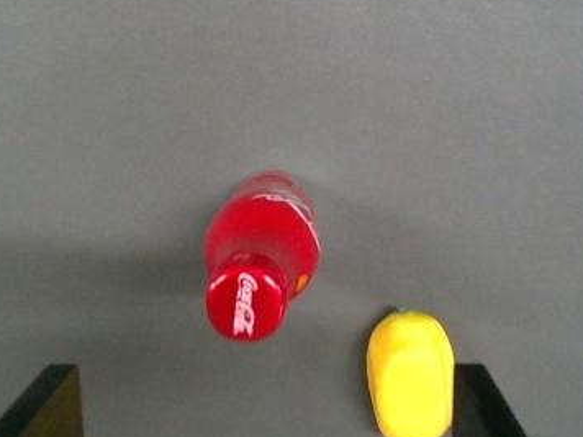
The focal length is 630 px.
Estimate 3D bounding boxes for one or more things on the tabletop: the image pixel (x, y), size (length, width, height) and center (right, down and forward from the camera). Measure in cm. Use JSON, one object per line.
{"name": "red coca-cola bottle", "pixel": [262, 246], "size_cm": [4.3, 4.1, 18.6], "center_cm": [-1.0, 0.0, 29.7]}

